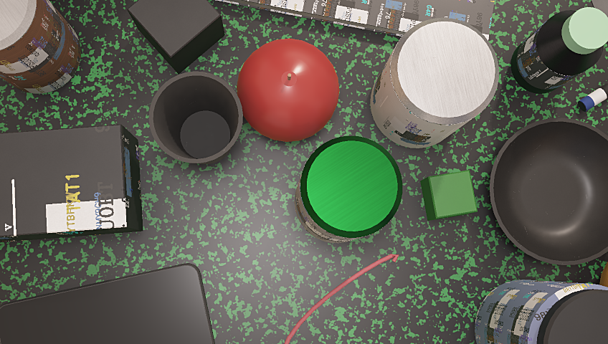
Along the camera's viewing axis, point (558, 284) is four hundred eighty-eight millimetres out.
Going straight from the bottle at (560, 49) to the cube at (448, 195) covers one hundred thirty-three millimetres.
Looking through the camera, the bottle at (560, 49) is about five hundred twenty-nine millimetres away.
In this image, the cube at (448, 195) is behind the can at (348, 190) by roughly ninety-three millimetres.
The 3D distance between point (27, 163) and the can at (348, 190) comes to two hundred twenty-six millimetres.
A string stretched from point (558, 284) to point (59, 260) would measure three hundred sixty-nine millimetres.
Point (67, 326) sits five hundred sixty millimetres from the camera.
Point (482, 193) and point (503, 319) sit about one hundred nineteen millimetres from each other.
